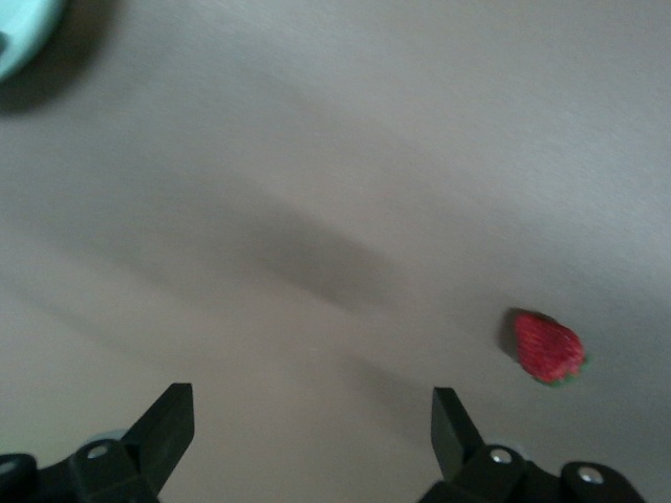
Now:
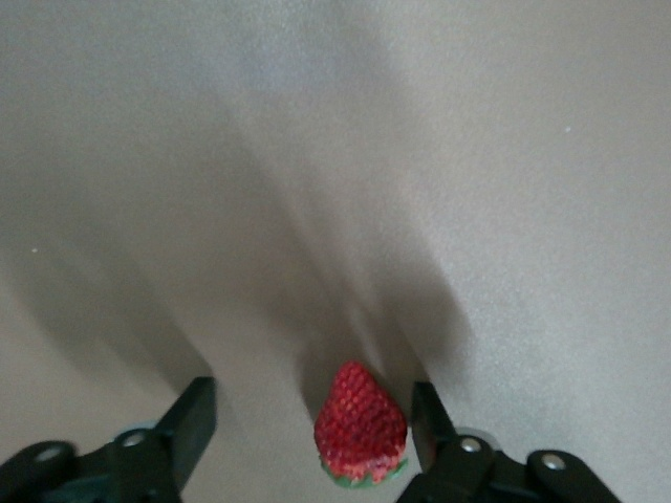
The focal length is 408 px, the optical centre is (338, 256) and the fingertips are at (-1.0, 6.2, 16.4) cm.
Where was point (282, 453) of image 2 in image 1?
[508, 388]
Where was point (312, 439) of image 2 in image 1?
[522, 370]
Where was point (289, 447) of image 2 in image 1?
[511, 383]
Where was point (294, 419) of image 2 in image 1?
[504, 365]
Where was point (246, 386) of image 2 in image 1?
[465, 361]
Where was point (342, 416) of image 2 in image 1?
[532, 348]
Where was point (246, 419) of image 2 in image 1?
[475, 380]
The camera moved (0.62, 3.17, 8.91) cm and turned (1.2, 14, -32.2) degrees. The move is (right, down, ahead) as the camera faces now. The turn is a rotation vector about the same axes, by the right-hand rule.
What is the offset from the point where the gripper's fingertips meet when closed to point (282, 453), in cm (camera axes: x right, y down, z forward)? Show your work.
In image 1: (508, 388)
Lens distortion: small
Corrected for the turn = (508, 388) rotated by (-1.2, -14, 32.2) degrees = (313, 432)
Parallax in x = 313 − 282 = 31 px
Pixels from centre = 313 − 338 = -25 px
Depth = (focal length × move right − pixels from centre × move ahead) ÷ parallax = (408 × 0.62 − (-25) × 8.91) ÷ 31 = (252.96 − (-222.75)) ÷ 31 = 475.71 ÷ 31 = 15.3 cm
Right of the camera = (x − centre x) × depth ÷ focal length = (282 − 338) × 15.3 ÷ 408 = -2.1 cm
Down from the camera = (y − centre y) × depth ÷ focal length = (453 − 256) × 15.3 ÷ 408 = 7.4 cm
Offset = (right, down, depth) − fingertips = (-2.1, 7.4, 15.3) − (-1.0, 6.2, 16.4) = (-1.1, 1.2, -1.1) cm
Between the fingers? maybe
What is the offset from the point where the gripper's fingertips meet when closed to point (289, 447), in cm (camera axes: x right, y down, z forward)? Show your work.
In image 1: (511, 383)
Lens distortion: small
Corrected for the turn = (511, 383) rotated by (-1.2, -14, 32.2) degrees = (318, 429)
Parallax in x = 318 − 289 = 29 px
Pixels from centre = 318 − 338 = -20 px
Depth = (focal length × move right − pixels from centre × move ahead) ÷ parallax = (408 × 0.62 − (-20) × 8.91) ÷ 29 = (252.96 − (-178.2)) ÷ 29 = 431.16 ÷ 29 = 14.9 cm
Right of the camera = (x − centre x) × depth ÷ focal length = (289 − 338) × 14.9 ÷ 408 = -1.8 cm
Down from the camera = (y − centre y) × depth ÷ focal length = (447 − 256) × 14.9 ÷ 408 = 7.0 cm
Offset = (right, down, depth) − fingertips = (-1.8, 7.0, 14.9) − (-1.0, 6.2, 16.4) = (-0.8, 0.8, -1.5) cm
Between the fingers? yes
